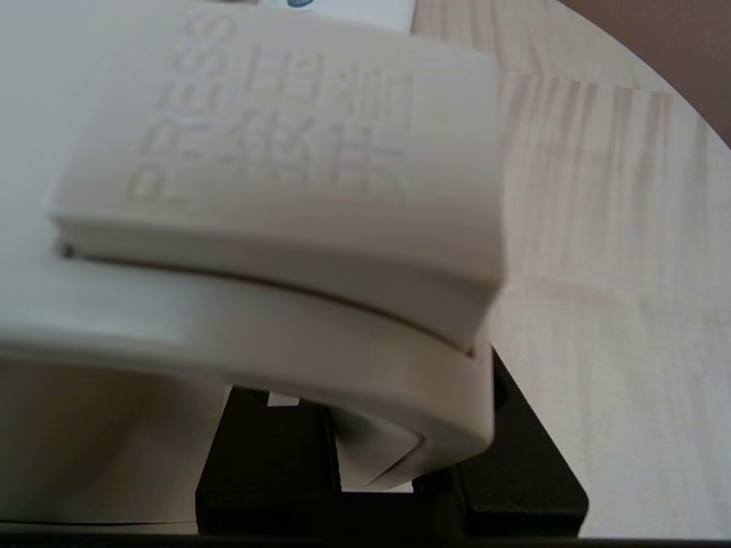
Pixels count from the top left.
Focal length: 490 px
What's the depth of the point at (626, 262) in this frame? Use a full sentence.
=> The camera sees the point at (626, 262) at a depth of 24.5 cm.
From the camera, how far is the point at (664, 350)? Use a full sentence.
=> The point at (664, 350) lies at roughly 23.1 cm from the camera.
what depth is the point at (691, 357) at
Use a full sentence.
=> The depth of the point at (691, 357) is 23.0 cm.
is the camera less than 10 cm away from the point at (616, 391)
=> No.
Not the pixel distance, the real one: how far is the point at (713, 177) from the point at (609, 84)? Use a full sentence.
=> Between the point at (713, 177) and the point at (609, 84), the distance is 7.5 cm.
From the camera, how far is the point at (609, 84)? Use a full sentence.
=> Along the camera's viewing axis, the point at (609, 84) is 29.0 cm out.
